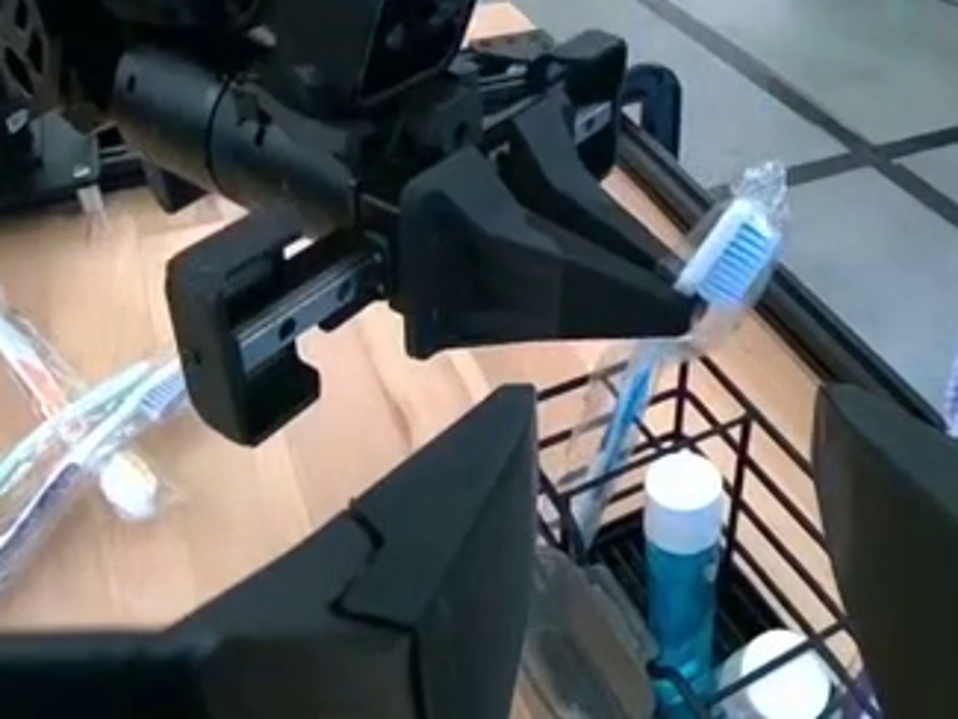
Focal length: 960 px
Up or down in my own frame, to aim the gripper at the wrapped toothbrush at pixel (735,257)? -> Down
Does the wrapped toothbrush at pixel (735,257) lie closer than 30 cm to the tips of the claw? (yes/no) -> Yes
